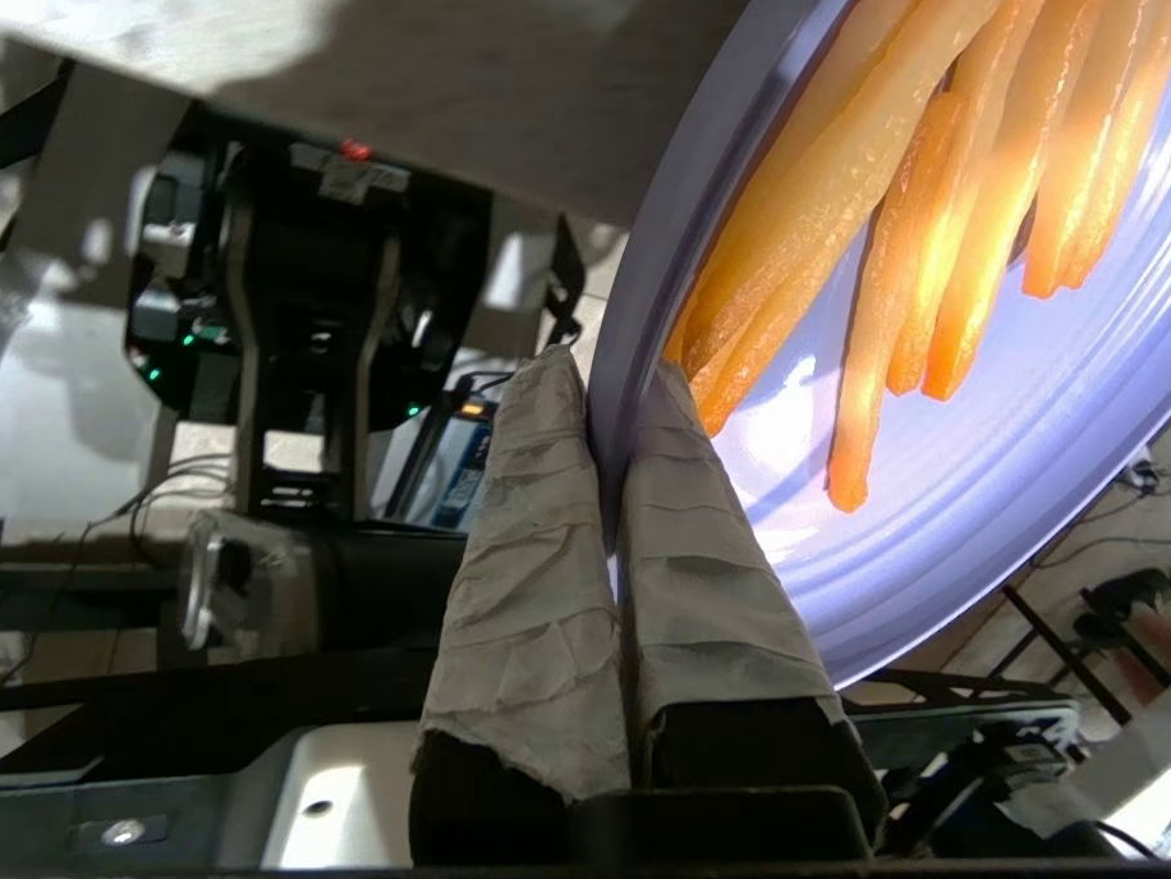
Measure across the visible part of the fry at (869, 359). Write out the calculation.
Actual size: about 8.4 cm
Edge pixels: (833, 504), (937, 95)
Apparent size = sqrt((937 - 833)^2 + (504 - 95)^2) = 422 px
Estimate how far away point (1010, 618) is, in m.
1.876
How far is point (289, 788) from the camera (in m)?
0.309
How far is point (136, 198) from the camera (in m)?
0.713
